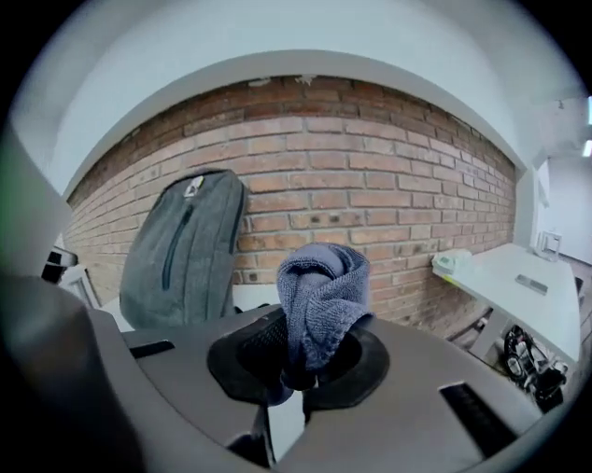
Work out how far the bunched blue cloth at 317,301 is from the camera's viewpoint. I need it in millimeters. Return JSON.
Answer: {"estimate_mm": 78}
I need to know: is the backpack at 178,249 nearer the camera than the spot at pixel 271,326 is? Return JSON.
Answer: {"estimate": false}
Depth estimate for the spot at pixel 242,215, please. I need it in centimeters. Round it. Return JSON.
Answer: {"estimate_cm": 32}
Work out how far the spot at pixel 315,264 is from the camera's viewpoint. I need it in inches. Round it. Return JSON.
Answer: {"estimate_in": 4}
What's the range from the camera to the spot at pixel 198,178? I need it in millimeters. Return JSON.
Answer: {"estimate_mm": 333}
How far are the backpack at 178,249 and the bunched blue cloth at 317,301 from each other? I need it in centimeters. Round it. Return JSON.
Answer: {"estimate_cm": 25}
